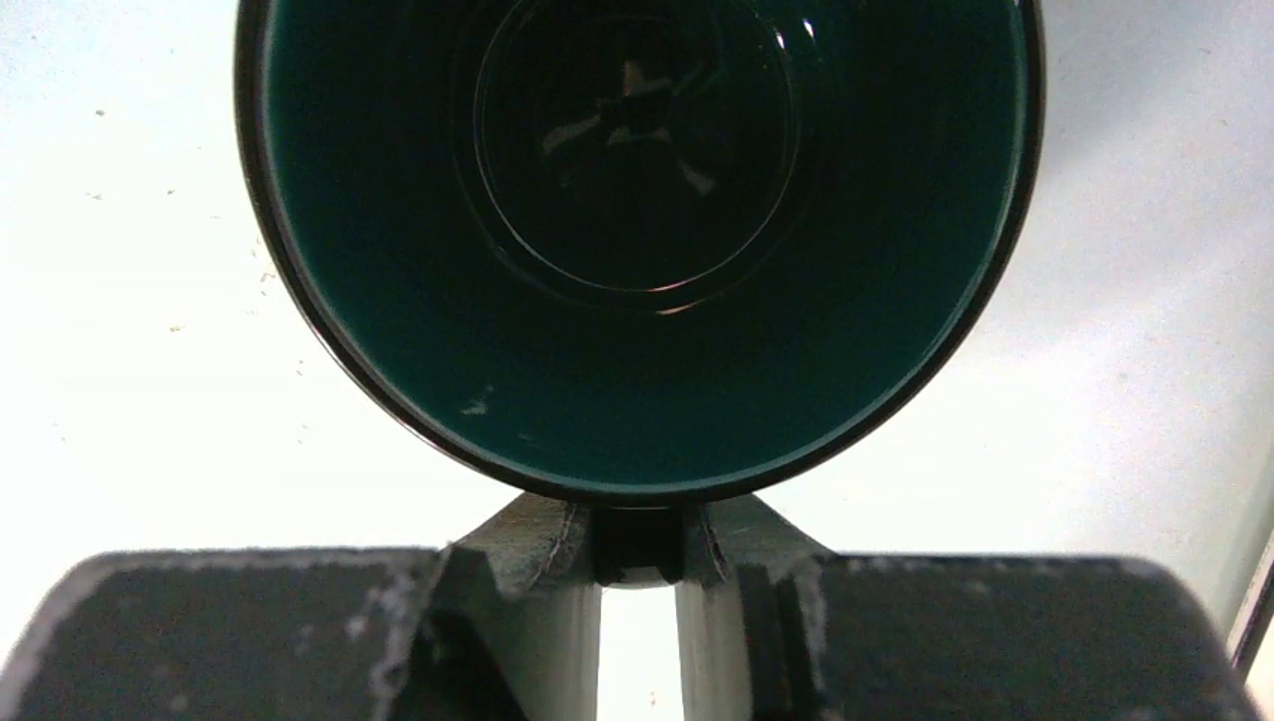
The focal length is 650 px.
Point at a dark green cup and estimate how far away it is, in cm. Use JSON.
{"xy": [639, 217], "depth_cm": 15.1}
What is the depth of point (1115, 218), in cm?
17.1
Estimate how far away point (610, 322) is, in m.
0.14
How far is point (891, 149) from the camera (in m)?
0.12
